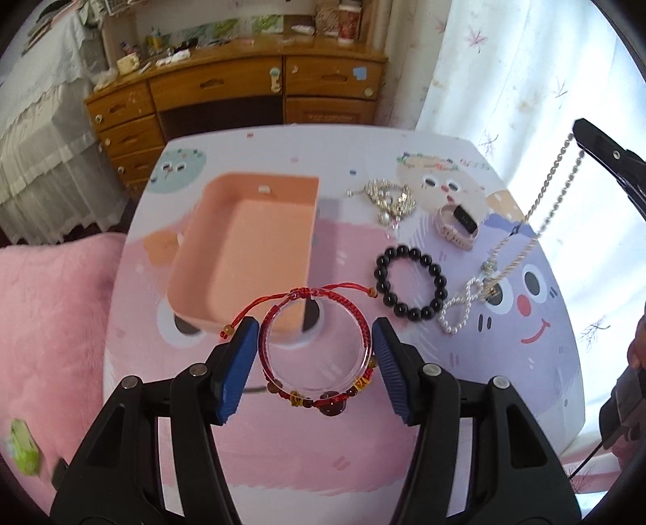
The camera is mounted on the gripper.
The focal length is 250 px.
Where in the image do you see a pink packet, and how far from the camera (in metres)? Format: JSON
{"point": null, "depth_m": null}
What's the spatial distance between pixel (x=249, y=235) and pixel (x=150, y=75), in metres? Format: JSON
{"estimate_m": 0.822}
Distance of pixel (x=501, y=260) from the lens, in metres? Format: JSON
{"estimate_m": 0.291}
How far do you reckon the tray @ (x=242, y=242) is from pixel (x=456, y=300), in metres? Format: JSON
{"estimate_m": 0.258}
